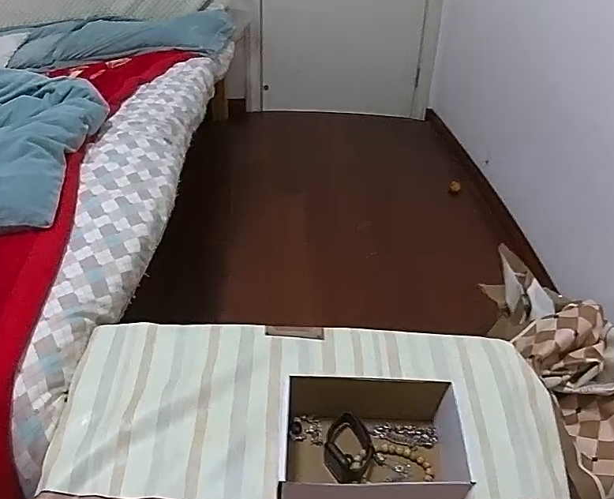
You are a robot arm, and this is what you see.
1. Note to self: check how much farther the spot at (x=64, y=25) is from the camera than the cardboard box seen at (x=375, y=497). Give it in metres.
Estimated 1.48 m.
2. Note to self: check how much farther the spot at (x=185, y=320) is from the camera than the spot at (x=563, y=393). Give it in metres.
Estimated 0.35 m.
3. Note to self: check how much farther the spot at (x=350, y=80) is from the camera than the spot at (x=232, y=165). Give it in metres.
Estimated 0.45 m.
4. I want to know how far the spot at (x=185, y=320) is from the cardboard box seen at (x=375, y=497). Give it in metres.
They're about 0.93 m apart.
5. Please tell me the depth of the spot at (x=214, y=80) as seen from the camera. Give it in metres.
Around 1.61 m.
6. Give me the range from the camera to the spot at (x=499, y=79). Give it in metres.
Approximately 1.68 m.
7. Estimate the distance that separates the spot at (x=350, y=80) and the spot at (x=499, y=79). Give it in metres.
~0.90 m
